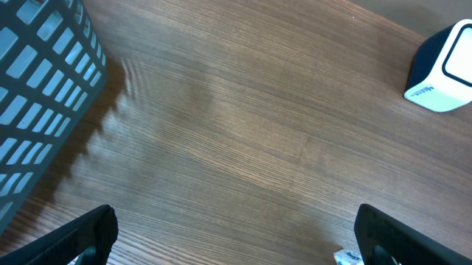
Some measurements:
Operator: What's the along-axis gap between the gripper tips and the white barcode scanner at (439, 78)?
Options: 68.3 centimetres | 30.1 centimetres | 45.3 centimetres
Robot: 30.1 centimetres
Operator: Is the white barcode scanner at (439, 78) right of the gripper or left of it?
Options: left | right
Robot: right
